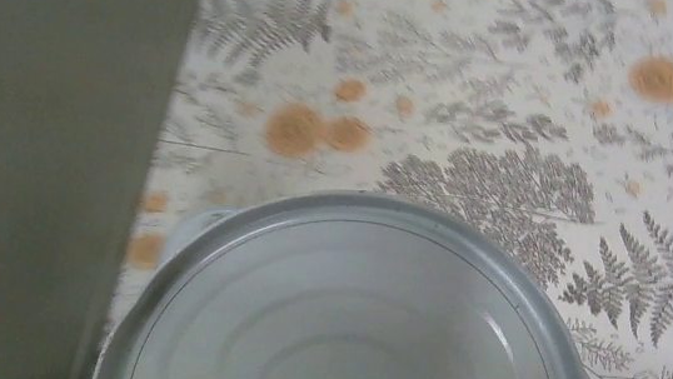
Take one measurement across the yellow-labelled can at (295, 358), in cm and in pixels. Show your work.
Physical size ≈ 7.1 cm
Edges: (98, 358), (578, 358)
Apparent size = 578 - 98 = 480 px
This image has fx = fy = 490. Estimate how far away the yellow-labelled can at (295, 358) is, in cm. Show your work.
Distance from the camera = focal length * physical size / apparent size = 490 * 7.1 / 480 = 7.2 cm
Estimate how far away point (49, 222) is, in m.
0.276
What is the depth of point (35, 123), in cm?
25.5
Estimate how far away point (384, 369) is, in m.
0.074
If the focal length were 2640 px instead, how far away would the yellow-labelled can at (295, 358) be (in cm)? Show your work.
Distance from the camera = focal length * physical size / apparent size = 2640 * 7.1 / 480 = 39.0 cm
